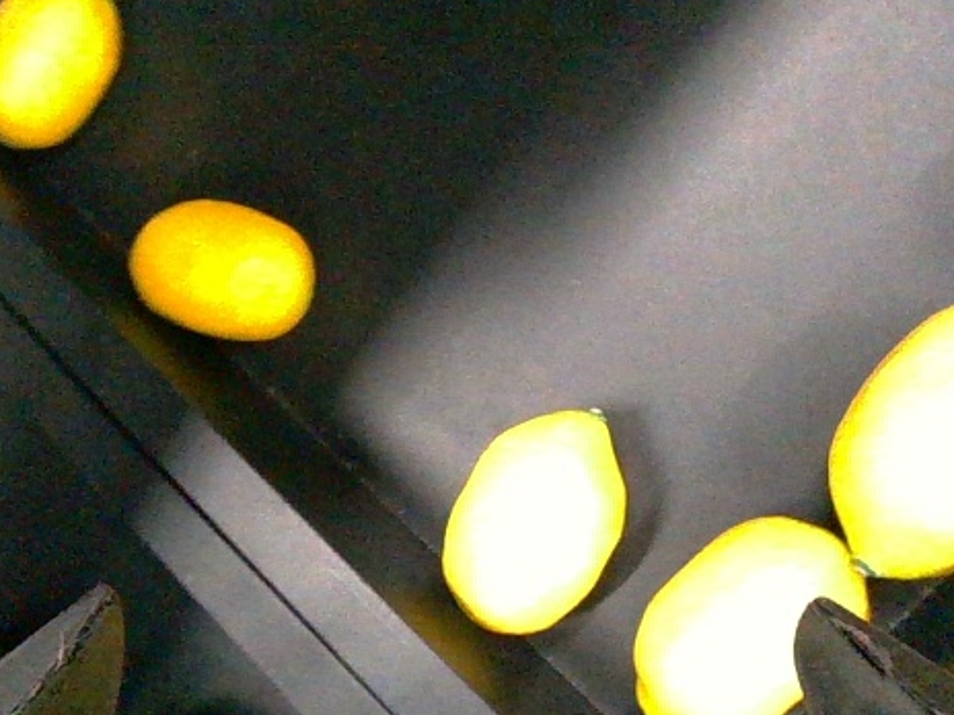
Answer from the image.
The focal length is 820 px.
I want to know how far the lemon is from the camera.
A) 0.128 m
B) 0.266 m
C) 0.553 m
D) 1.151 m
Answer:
B
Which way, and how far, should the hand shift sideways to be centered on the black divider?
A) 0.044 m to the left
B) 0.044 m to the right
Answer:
A
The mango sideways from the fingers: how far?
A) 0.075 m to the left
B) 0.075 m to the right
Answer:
A
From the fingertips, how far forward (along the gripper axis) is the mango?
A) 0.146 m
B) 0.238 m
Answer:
B
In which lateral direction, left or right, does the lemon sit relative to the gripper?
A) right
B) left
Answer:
A
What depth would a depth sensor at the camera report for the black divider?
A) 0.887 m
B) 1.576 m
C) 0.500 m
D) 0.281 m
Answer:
D
